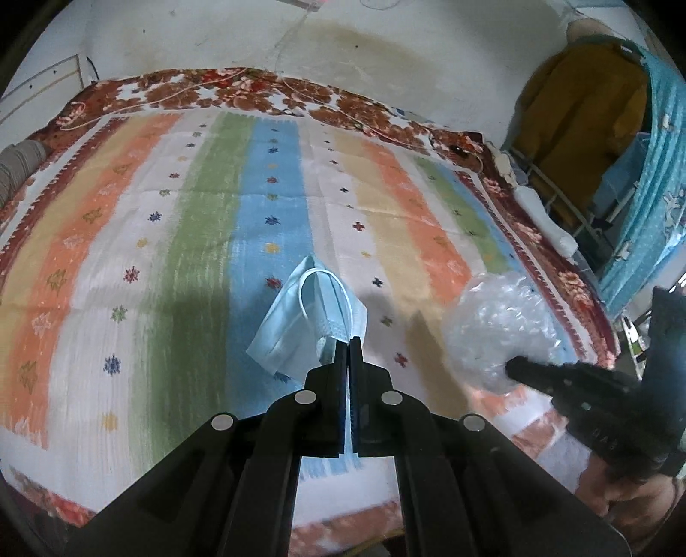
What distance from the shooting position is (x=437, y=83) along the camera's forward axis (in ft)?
2.83

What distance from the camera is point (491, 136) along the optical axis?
3.572 feet

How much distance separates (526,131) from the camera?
3.098 ft

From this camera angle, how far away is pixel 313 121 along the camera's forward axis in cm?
69.2

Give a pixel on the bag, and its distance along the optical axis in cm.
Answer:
(502,326), 15.5 cm

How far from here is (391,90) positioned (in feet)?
2.91

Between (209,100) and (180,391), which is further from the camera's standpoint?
(209,100)

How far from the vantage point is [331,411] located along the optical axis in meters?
0.08

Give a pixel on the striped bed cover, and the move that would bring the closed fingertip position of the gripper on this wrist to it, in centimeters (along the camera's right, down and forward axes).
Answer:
[170, 239], offset (-24.0, -9.5, 16.7)

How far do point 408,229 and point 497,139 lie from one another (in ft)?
3.75

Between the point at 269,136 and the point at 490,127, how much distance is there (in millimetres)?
1151

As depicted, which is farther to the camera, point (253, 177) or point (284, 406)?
point (253, 177)

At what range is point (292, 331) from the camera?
0.16m

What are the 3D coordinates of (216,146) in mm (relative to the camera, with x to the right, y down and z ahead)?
(-283, -297, 465)

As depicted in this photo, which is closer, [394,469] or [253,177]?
[394,469]

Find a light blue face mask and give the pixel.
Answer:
[306, 315]

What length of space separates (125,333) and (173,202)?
0.751 feet

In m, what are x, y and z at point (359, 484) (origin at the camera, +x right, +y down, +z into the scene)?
(0.012, 0.193, 0.198)

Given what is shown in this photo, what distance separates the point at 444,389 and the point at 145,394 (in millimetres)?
343

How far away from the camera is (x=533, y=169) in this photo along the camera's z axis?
38.46 inches
